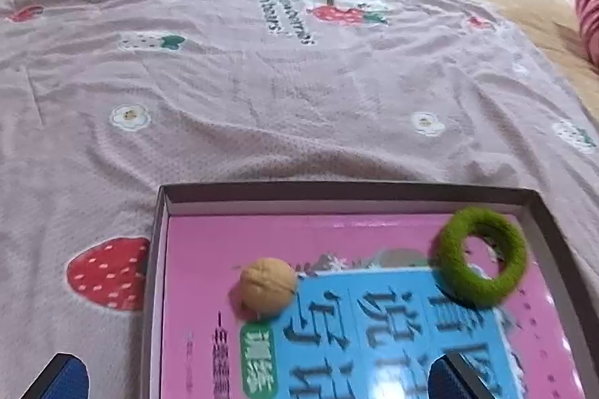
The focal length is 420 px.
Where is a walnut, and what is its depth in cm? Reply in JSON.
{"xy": [266, 286], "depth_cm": 23.5}
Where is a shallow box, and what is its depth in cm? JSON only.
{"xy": [152, 370], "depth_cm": 21.2}
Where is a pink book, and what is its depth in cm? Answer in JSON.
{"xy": [335, 383], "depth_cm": 22.8}
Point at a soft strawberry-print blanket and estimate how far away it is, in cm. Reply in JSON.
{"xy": [201, 101], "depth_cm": 35.9}
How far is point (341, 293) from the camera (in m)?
0.263
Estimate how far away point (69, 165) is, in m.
0.309
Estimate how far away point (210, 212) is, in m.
0.288
